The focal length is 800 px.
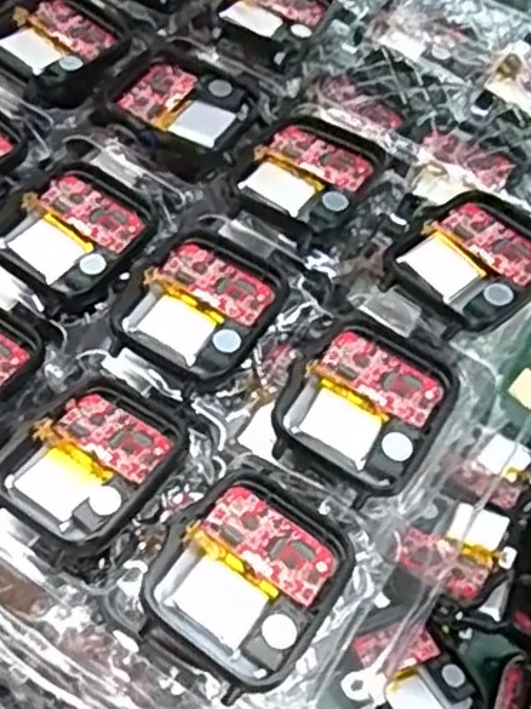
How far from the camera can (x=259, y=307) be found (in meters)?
0.218

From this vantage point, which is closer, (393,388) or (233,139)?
(393,388)

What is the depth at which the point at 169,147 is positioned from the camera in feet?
0.785

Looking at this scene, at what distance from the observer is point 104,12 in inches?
10.70

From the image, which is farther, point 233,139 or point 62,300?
point 233,139

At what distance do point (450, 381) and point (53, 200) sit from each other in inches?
4.82

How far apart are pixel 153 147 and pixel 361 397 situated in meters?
0.099

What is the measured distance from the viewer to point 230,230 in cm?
23.1

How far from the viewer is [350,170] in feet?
0.802

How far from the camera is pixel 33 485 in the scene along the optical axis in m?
0.190

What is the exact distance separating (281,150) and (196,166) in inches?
1.05

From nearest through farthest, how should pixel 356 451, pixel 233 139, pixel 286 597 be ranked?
1. pixel 286 597
2. pixel 356 451
3. pixel 233 139

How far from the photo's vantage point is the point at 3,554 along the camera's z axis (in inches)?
7.76

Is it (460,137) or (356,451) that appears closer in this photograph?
(356,451)

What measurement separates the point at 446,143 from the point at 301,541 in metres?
0.150

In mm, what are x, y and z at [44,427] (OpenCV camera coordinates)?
(-56, 19, 199)

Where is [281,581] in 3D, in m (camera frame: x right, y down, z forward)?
(0.003, 0.052, 0.182)

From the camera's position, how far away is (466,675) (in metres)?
0.280

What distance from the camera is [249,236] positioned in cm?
23.0

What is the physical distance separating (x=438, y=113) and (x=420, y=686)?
195 millimetres

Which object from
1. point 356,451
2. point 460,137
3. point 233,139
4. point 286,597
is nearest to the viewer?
point 286,597

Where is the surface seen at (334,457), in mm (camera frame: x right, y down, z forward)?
(17, 25, 200)

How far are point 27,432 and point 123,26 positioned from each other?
0.497ft
